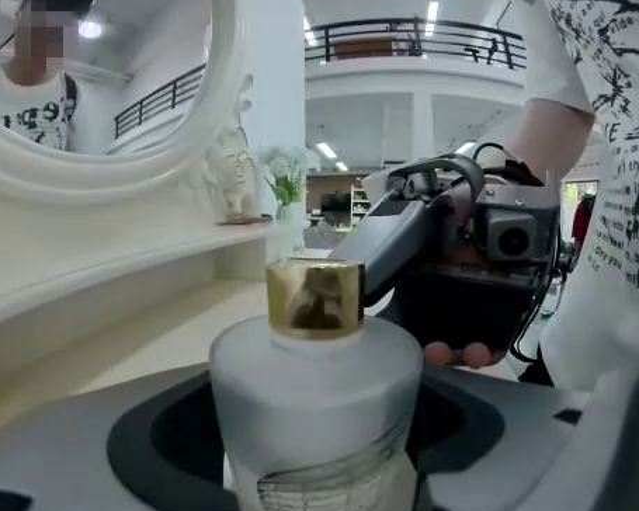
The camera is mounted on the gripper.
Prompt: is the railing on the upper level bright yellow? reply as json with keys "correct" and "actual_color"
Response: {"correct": false, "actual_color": "black"}

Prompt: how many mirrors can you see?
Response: just one

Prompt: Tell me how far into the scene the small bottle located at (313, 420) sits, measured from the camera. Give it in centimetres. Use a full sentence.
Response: Measured from the camera, the small bottle located at (313, 420) is 6.2 centimetres away.

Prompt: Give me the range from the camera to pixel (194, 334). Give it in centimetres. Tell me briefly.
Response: Pixel (194, 334) sits 18.3 centimetres from the camera.

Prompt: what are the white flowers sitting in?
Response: a clear vase

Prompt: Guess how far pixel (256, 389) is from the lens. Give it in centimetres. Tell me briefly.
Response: The depth at pixel (256, 389) is 6.7 centimetres.

